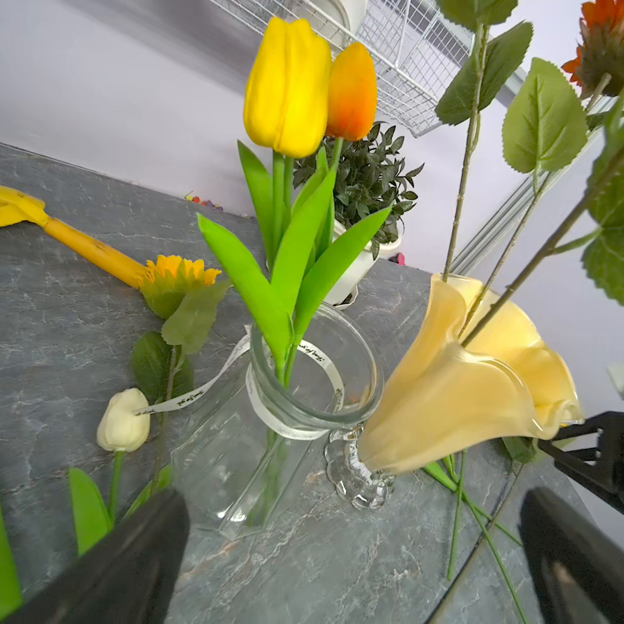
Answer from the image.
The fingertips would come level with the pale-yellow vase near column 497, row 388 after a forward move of 13 centimetres.
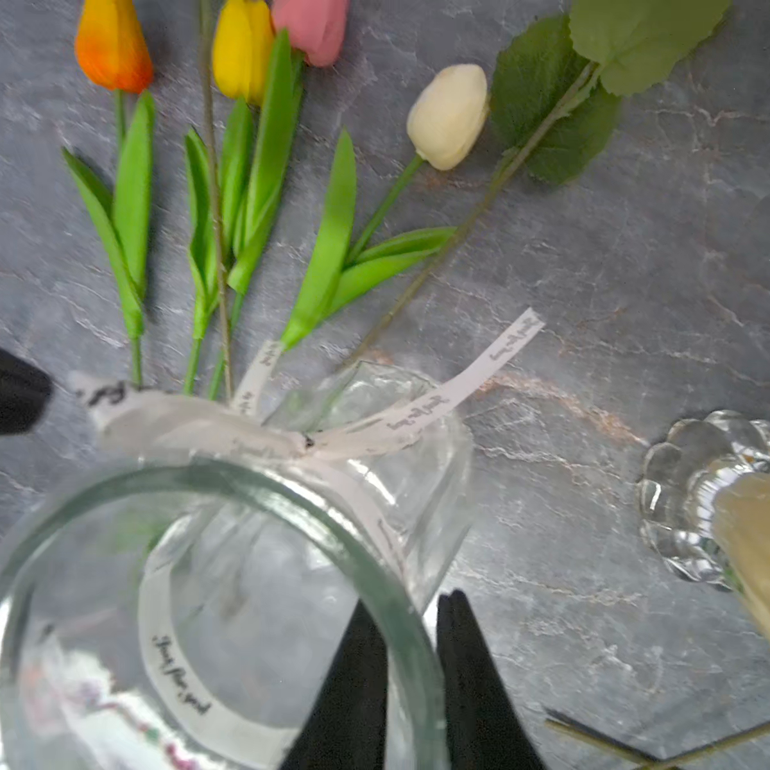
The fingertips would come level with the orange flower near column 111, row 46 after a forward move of 21 centimetres.
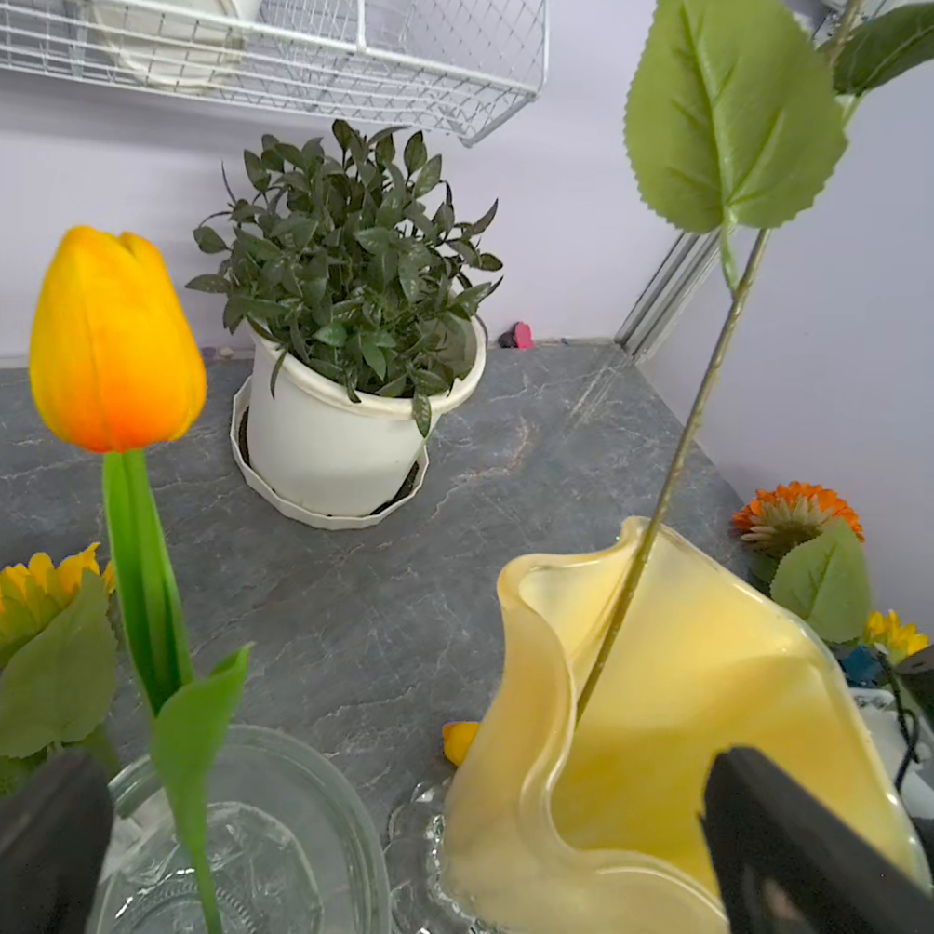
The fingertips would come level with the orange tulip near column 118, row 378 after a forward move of 6 centimetres.
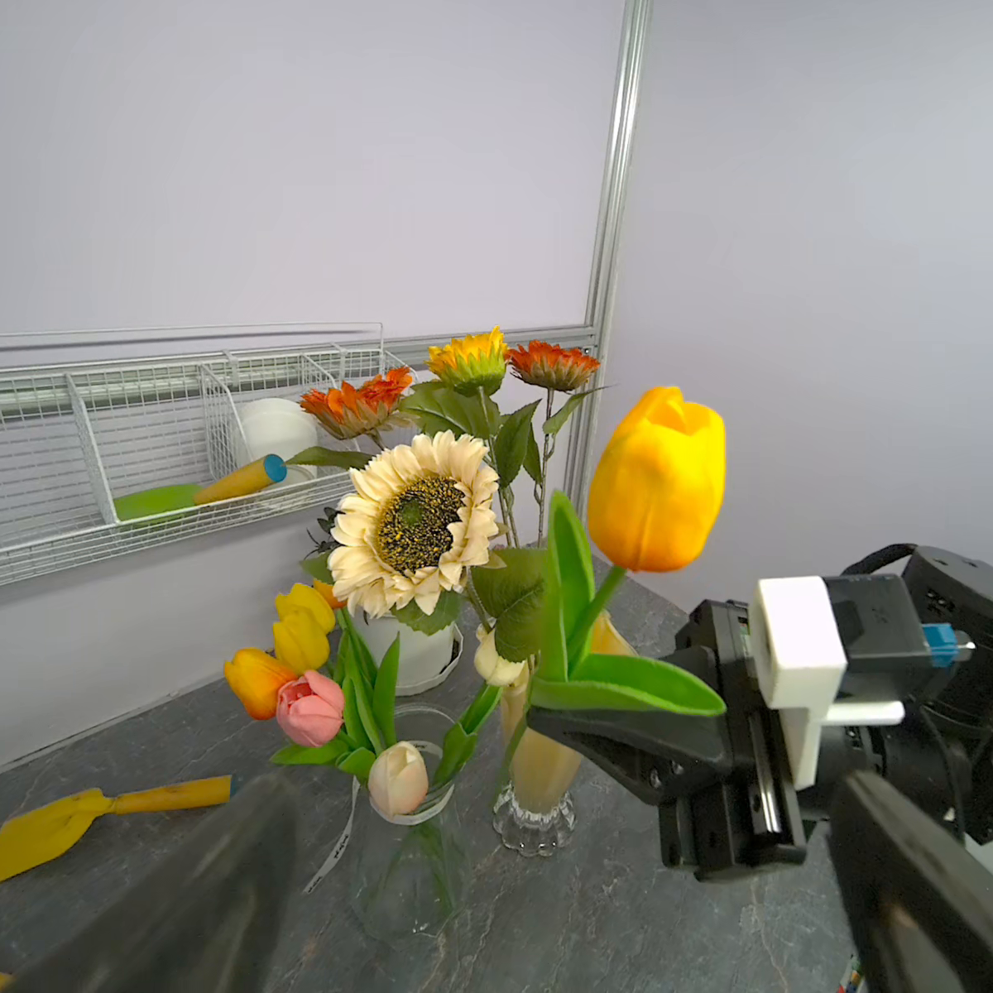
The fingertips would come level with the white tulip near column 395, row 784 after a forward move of 15 centimetres.
